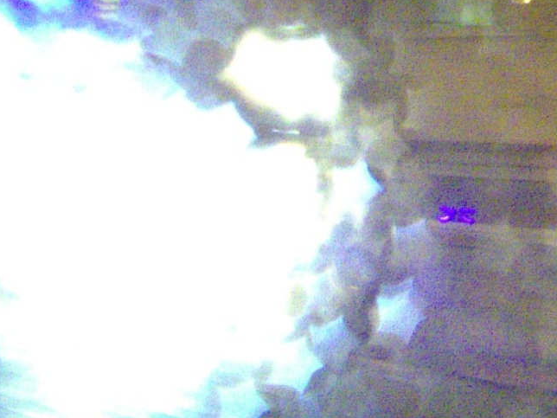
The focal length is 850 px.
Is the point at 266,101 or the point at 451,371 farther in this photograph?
the point at 266,101

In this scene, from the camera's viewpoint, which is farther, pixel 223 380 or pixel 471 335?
pixel 223 380

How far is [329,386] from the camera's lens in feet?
12.7

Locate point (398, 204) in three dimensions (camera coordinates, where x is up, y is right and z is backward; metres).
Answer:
(0.05, 1.77, -12.43)

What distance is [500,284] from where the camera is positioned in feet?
20.0

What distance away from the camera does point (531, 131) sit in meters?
9.40

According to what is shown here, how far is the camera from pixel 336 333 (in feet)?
12.7

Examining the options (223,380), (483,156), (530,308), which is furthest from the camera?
(483,156)

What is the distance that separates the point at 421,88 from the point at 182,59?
447 cm

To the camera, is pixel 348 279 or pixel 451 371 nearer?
pixel 348 279

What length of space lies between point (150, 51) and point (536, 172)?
22.0ft

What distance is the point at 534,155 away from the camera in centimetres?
933

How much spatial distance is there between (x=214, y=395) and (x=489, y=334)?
2704 mm

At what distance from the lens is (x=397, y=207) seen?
12475 millimetres

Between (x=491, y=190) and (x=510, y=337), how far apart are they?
16.6 ft

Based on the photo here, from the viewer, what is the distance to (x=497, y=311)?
6048 millimetres

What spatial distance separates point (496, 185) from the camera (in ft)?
31.4

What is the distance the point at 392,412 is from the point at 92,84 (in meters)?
8.75

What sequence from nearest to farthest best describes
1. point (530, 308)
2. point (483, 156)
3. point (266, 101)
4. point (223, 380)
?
point (530, 308) < point (223, 380) < point (483, 156) < point (266, 101)

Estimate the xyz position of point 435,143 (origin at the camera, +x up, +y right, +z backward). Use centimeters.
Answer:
(73, 184, -993)

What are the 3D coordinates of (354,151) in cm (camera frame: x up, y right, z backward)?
(25, 35, -393)

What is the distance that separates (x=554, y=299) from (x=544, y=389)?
60 cm

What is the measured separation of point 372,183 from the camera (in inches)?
155
